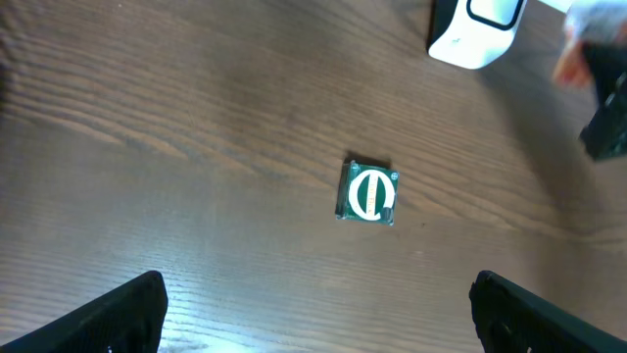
* **true width of the dark green ointment box at (368,182):** 6.7 centimeters.
* **the dark green ointment box at (368,182) distance to camera:** 36.0 centimeters.
